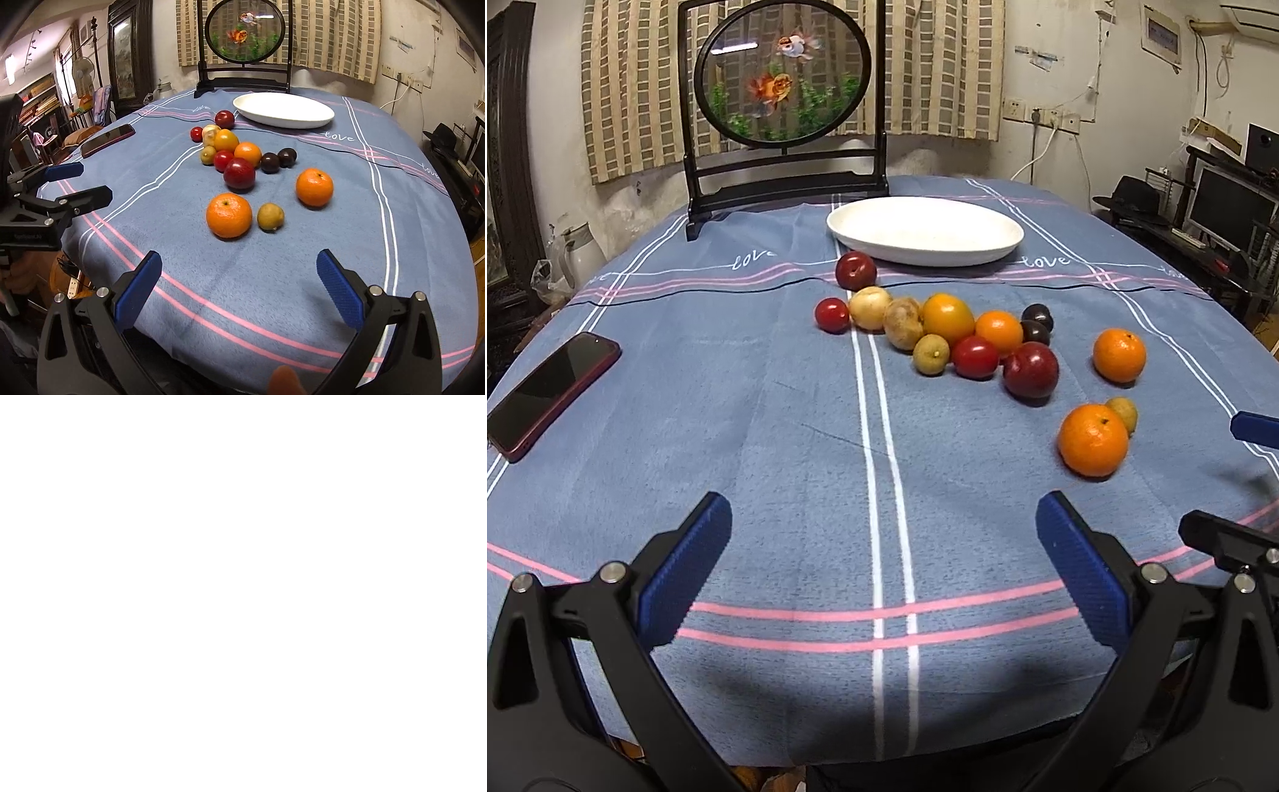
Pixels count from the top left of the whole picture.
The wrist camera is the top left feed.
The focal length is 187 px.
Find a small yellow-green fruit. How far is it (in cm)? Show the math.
Pixel: (270, 217)
Edges: (270, 202), (270, 232)
Size in the image = 232 - 202 = 30 px
Actual size ~ 3.0 cm
Distance from the camera = focal length * actual size / size in the image = 187 * 3.0 / 30 = 18.7 cm
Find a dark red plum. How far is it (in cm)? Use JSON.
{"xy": [239, 177], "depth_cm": 21.5}
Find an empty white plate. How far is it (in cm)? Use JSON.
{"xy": [283, 110], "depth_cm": 45.8}
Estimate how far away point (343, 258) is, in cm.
15.4
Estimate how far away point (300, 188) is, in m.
0.203
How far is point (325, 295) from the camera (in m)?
0.127
